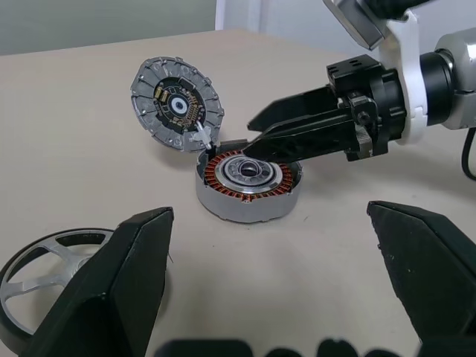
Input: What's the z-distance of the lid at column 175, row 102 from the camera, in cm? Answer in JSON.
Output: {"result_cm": 25.2}
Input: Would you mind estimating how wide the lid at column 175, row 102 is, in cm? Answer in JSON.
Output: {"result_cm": 8.2}
